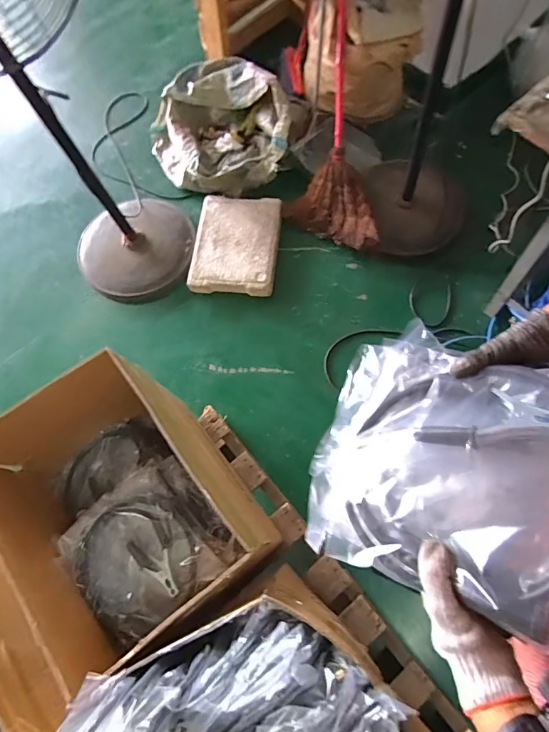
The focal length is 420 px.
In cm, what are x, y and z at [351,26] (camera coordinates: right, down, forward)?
(25.4, -109.4, 133.3)

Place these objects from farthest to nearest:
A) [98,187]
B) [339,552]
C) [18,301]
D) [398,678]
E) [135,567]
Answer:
1. [18,301]
2. [98,187]
3. [398,678]
4. [135,567]
5. [339,552]

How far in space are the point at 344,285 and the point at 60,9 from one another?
0.951 meters

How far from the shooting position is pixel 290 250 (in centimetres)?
149.5

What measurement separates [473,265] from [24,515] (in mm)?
1439

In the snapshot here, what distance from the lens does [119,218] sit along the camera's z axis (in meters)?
1.384

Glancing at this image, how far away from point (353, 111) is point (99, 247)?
1.061 m

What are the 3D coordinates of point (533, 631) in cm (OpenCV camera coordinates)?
(21.2, 21.7, 31.5)

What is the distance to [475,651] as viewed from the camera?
1.096ft

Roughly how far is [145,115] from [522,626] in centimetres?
207.9

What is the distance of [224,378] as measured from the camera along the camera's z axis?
135.1 centimetres

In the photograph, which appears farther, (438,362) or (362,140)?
(362,140)

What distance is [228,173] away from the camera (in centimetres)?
154.7

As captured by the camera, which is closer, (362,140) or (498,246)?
(498,246)

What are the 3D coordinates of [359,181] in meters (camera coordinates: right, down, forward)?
(0.303, -0.640, 1.425)

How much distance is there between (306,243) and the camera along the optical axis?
1490 mm

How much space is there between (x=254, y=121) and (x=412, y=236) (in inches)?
30.47

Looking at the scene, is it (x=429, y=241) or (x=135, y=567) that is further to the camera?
(x=429, y=241)

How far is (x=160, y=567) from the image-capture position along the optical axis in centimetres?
82.3

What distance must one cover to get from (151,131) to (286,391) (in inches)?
50.47

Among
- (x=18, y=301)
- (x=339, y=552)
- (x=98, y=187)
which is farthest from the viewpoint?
(x=18, y=301)

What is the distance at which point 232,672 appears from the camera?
1.939 feet

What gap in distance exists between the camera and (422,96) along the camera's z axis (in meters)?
1.570
